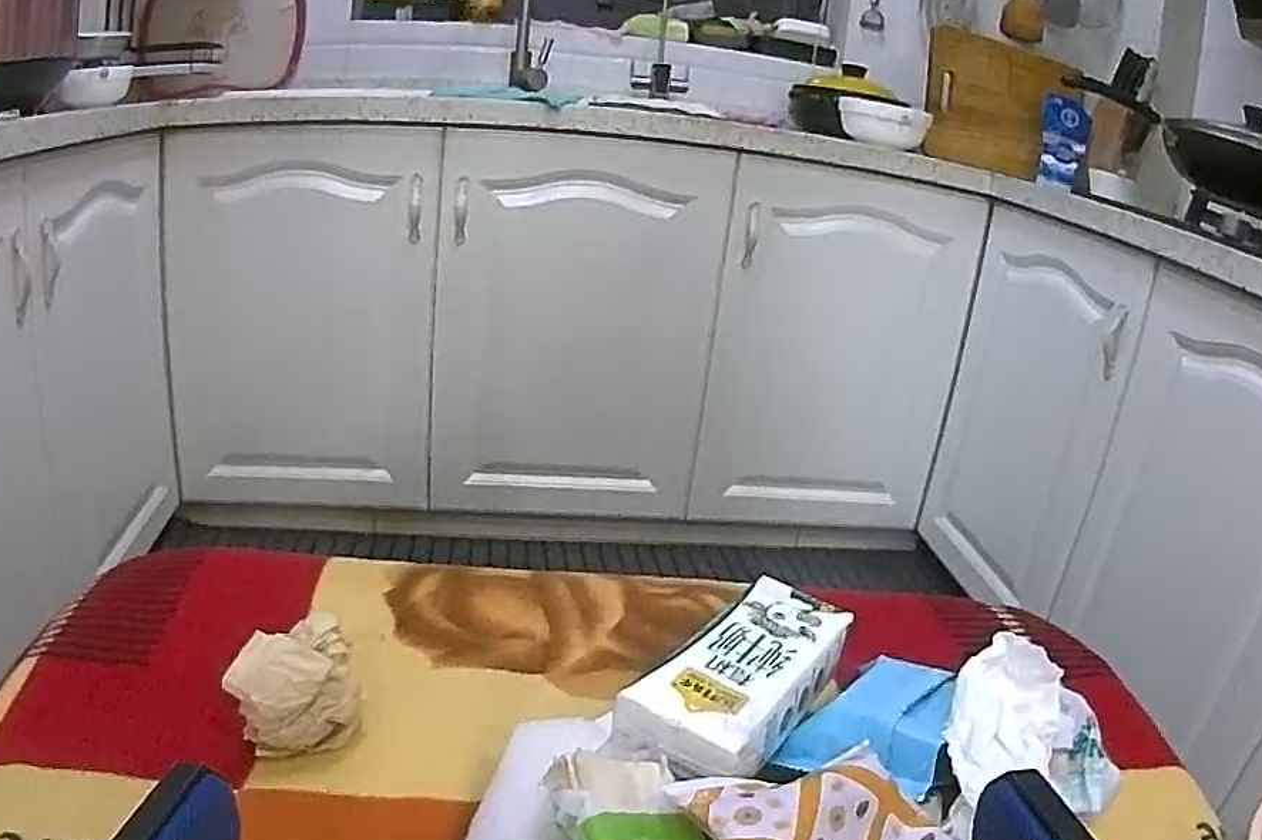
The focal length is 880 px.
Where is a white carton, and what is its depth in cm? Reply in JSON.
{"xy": [717, 711], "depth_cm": 29.9}
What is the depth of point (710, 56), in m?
1.653
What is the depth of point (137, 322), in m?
1.162
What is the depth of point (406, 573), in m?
0.465
